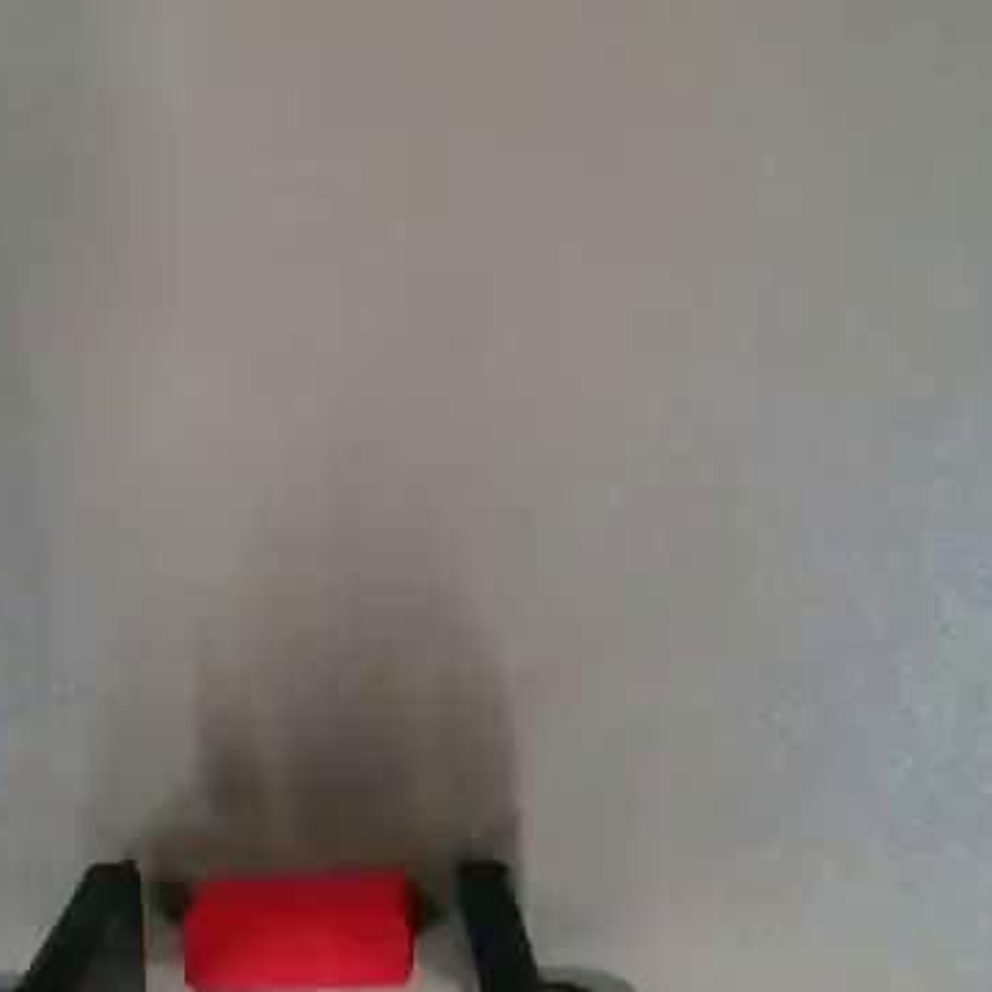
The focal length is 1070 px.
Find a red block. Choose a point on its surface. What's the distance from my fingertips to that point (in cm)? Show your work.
Where the fingertips would meet: pixel (306, 907), depth ≈ 15.6 cm
Red block: pixel (326, 930), depth ≈ 14.5 cm
Forward = object depth - fingertip depth = 14.5 - 15.6 = -1.1 cm
Right of the fingertips ≈ 0.3 cm
Down from the fingertips ≈ -0.1 cm
Straight-line distance = √(forward² + right² + down²) = √((-1.1)² + 0.3² + (-0.1)²) = 1.1 cm
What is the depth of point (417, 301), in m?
0.144
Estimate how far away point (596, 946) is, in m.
0.153
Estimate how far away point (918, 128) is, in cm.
13.5
